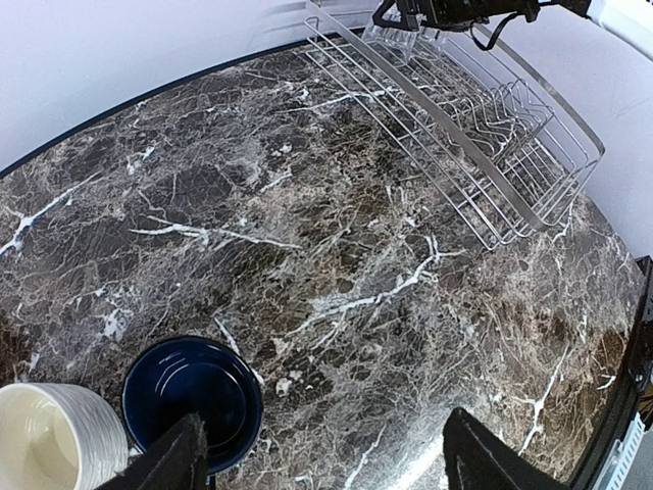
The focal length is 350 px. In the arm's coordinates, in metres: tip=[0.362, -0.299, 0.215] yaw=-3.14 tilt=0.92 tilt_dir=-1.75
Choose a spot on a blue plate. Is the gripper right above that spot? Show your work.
Blue plate: pixel (187, 375)
Where the gripper would land: (268, 420)
Error right in the picture ~ -0.067 m
Error up in the picture ~ 0.032 m
Picture right, in the arm's axes = (cos(yaw), sin(yaw)) = (cos(-3.14), sin(-3.14)) = (-1.000, -0.002)
Picture up, in the arm's axes = (-sin(yaw), cos(yaw)) = (0.002, -1.000)
Move = error right * picture right + error up * picture up = -0.067 * (-1.000, -0.002) + 0.032 * (0.002, -1.000) = (0.067, -0.032) m
Target = tip + move = (0.362, -0.299) + (0.067, -0.032) = (0.429, -0.331) m
Distance to move = sqrt(0.067**2 + (-0.032)**2) = 0.074 m
Lined up (within 0.02 m)? 0.074 >= 0.02, so no
